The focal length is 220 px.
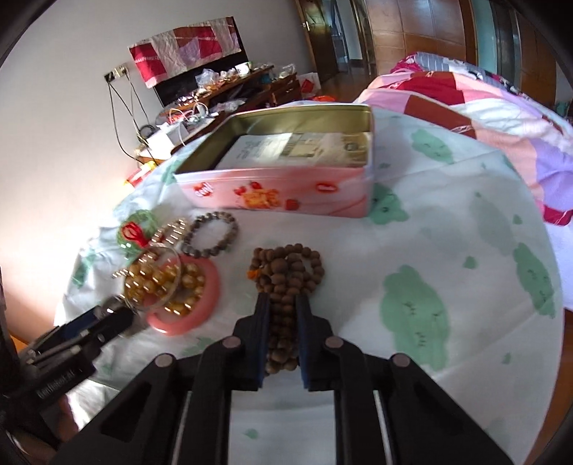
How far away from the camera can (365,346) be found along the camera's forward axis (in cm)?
11.0

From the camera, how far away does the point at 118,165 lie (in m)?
1.087

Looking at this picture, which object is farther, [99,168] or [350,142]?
[99,168]

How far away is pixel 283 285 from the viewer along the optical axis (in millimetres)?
125

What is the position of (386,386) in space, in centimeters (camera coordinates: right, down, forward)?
(3.6, 5.3, 5.8)

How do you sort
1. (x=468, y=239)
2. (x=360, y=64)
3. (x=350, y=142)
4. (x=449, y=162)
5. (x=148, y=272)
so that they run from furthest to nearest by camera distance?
(x=360, y=64) > (x=350, y=142) > (x=449, y=162) > (x=148, y=272) > (x=468, y=239)

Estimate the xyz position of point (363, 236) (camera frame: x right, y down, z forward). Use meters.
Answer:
(0.059, 0.002, 0.161)

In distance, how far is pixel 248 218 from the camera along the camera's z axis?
20.4 cm

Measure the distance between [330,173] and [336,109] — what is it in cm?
14.9

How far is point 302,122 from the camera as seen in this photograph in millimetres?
273

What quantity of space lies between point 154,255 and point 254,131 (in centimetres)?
22.3

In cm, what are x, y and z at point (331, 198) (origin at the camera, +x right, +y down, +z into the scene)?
(3.4, -2.6, 16.9)

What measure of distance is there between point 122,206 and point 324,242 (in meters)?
0.317

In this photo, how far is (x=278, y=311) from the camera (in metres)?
0.113

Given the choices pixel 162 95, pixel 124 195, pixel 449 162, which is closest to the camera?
pixel 449 162

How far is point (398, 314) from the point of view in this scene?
116mm

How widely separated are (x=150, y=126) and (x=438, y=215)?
1613mm

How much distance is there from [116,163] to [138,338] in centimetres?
145.1

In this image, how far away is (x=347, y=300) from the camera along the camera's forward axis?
132 millimetres

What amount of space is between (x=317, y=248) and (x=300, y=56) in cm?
298.1

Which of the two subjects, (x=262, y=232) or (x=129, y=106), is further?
(x=129, y=106)

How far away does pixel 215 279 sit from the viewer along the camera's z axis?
16.1 cm

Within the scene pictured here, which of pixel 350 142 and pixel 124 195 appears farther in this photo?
pixel 124 195
